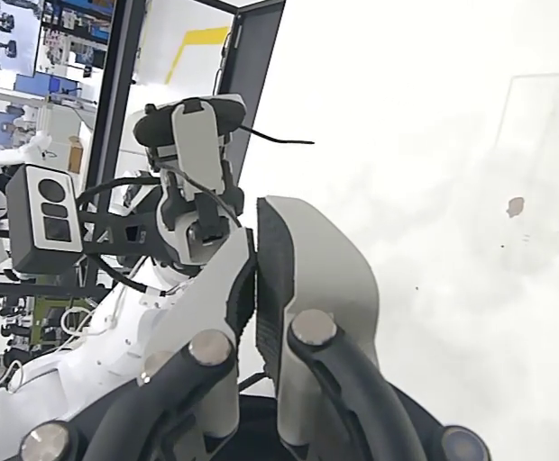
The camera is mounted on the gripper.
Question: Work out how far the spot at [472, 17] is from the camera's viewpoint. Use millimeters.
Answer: 315 millimeters.

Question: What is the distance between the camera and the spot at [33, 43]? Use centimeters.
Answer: 292.1 centimeters.

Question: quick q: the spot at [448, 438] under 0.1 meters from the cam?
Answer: Yes.

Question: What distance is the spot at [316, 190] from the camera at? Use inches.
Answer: 18.9 inches.

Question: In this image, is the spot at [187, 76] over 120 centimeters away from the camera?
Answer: Yes.

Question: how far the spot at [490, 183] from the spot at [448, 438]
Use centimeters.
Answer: 26.3 centimeters.

